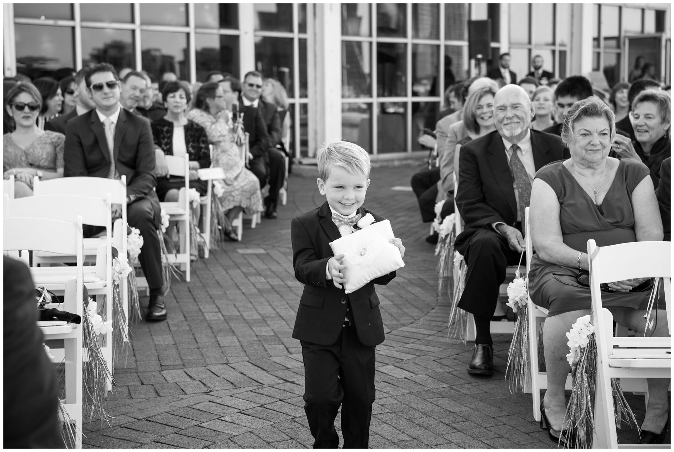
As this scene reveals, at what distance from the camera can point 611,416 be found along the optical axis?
3.03m

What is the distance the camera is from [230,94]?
984cm

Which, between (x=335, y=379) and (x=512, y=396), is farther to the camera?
(x=512, y=396)

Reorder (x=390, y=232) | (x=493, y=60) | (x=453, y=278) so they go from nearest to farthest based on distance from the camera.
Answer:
(x=390, y=232)
(x=453, y=278)
(x=493, y=60)

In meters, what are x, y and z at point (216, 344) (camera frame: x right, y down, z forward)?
(-0.80, 0.79, 5.20)

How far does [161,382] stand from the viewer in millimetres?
4461

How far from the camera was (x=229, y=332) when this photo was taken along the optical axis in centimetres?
547

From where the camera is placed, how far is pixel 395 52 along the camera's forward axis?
55.3ft

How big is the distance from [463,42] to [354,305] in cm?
1599

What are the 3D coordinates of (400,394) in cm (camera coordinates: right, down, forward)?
(34, 90, 419)

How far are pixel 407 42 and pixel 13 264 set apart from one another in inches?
639

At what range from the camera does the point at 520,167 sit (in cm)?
493

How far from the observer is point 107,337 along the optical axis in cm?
437

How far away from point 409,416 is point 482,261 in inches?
46.0

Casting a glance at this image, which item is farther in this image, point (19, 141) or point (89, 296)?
point (19, 141)

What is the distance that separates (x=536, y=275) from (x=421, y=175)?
521 cm

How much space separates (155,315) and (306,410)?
9.69 ft

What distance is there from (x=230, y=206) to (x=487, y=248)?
462 centimetres

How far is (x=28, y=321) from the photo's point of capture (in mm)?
1358

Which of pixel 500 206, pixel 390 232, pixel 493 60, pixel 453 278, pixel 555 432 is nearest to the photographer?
pixel 390 232

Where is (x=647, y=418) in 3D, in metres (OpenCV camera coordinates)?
(1.42, 0.88, 3.58)

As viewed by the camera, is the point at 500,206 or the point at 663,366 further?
the point at 500,206

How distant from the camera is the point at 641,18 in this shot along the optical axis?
72.2 feet
